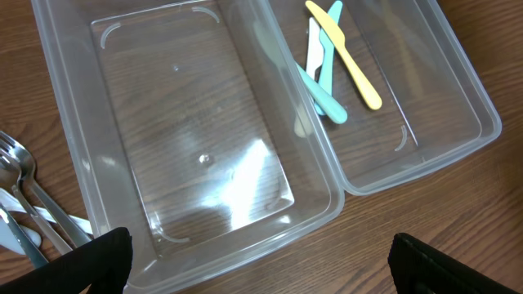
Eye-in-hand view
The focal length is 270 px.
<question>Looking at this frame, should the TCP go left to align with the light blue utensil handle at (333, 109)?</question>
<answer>No</answer>
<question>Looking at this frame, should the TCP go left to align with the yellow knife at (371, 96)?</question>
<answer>No</answer>
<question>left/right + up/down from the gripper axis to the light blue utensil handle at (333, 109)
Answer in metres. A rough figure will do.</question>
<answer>0.09 metres to the right / 0.03 metres down</answer>
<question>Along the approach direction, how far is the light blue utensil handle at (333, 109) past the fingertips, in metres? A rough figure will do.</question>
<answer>0.25 metres</answer>
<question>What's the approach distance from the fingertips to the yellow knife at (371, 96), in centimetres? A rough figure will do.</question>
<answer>27 centimetres</answer>
